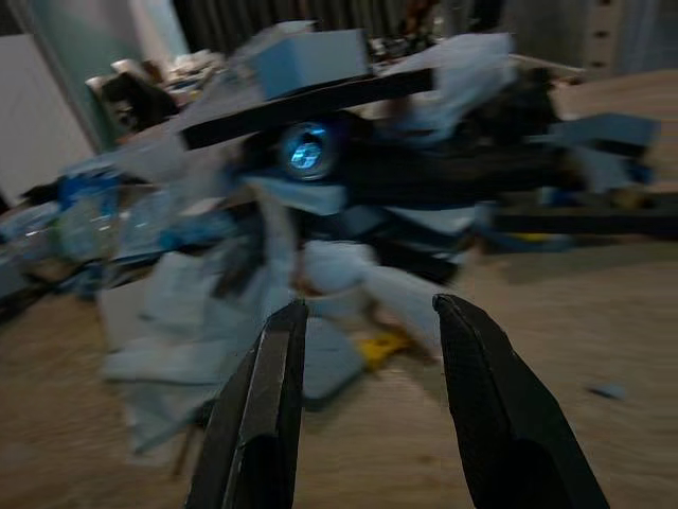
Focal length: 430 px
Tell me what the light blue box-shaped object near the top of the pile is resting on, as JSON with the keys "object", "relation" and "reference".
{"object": "light blue box-shaped object", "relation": "on", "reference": "pile of mixed items"}
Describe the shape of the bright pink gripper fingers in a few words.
They're black, not pink, and tapered.
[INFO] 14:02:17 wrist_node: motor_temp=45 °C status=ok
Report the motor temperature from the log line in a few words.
45 °C
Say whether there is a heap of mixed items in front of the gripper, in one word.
Yes
Work out how far the can at (x=308, y=148) is from the camera's viewpoint. Use cm.
~40.0 centimetres.
